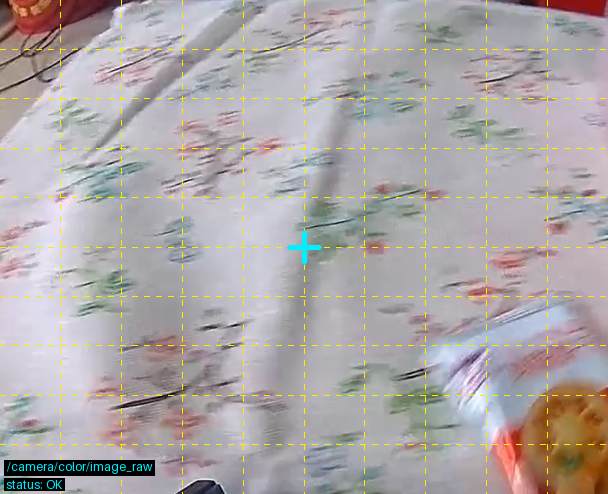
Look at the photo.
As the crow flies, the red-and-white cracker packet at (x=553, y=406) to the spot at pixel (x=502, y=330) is 2.9 centimeters.
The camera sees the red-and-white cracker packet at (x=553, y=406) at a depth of 11.9 centimeters.
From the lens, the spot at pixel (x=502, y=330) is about 14.5 centimeters away.
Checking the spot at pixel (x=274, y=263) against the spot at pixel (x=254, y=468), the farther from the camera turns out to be the spot at pixel (x=274, y=263).
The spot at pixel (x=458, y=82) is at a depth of 22.9 centimeters.
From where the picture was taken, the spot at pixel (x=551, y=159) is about 19.2 centimeters away.
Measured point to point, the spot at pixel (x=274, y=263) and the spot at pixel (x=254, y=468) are 6.0 centimeters apart.
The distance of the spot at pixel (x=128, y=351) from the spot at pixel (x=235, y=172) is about 7.3 centimeters.
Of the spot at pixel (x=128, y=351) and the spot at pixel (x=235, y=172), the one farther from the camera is the spot at pixel (x=235, y=172).
